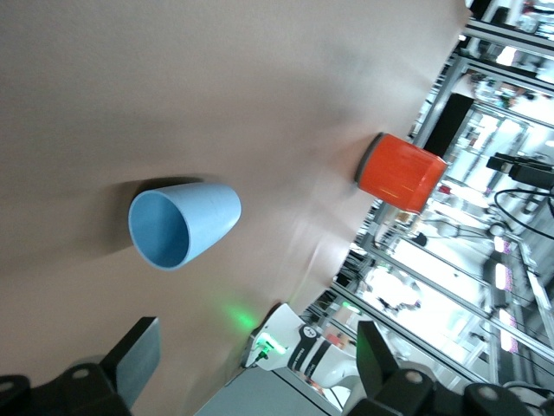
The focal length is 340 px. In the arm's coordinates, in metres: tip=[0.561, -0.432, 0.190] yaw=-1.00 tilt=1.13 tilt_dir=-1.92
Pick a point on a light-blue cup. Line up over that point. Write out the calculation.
Light-blue cup: at (196, 218)
Spot straight below the gripper: (47, 171)
Offset right in the image ~ 0.068 m
Offset up in the image ~ -0.077 m
Image right, in the arm's axes = (cos(yaw), sin(yaw)) = (cos(-1.00), sin(-1.00)) = (0.540, -0.841)
Image up, in the arm's axes = (-sin(yaw), cos(yaw)) = (0.841, 0.540)
Move = offset right * image right + offset up * image up = 0.068 * (0.540, -0.841) + (-0.077) * (0.841, 0.540) = (-0.028, -0.099) m
New position = tip + move = (0.561, -0.432) + (-0.028, -0.099) = (0.533, -0.531) m
Distance to move = sqrt((-0.028)**2 + (-0.099)**2) = 0.103 m
Lined up before the move (within 0.02 m)? 0.103 >= 0.02, so no
